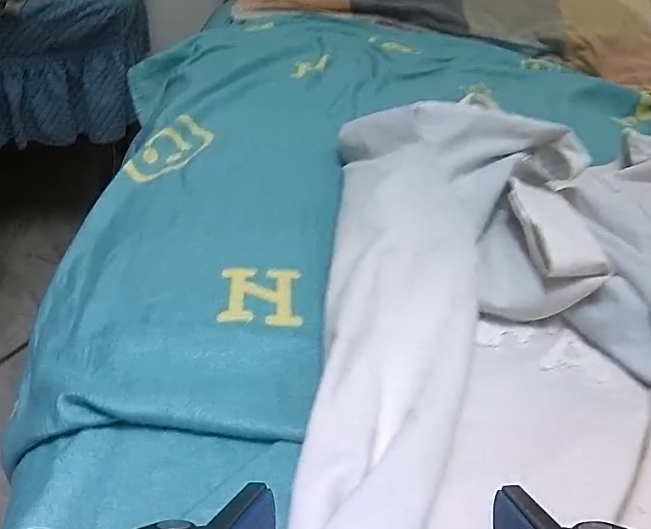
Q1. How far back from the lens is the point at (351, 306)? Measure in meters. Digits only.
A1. 0.287

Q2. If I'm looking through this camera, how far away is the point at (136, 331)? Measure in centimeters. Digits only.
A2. 31.0

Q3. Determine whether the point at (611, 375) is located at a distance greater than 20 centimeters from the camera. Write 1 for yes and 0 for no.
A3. 1

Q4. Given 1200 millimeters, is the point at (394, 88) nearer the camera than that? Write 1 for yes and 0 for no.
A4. 1

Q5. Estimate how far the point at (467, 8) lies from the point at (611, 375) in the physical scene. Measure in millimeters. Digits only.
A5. 746

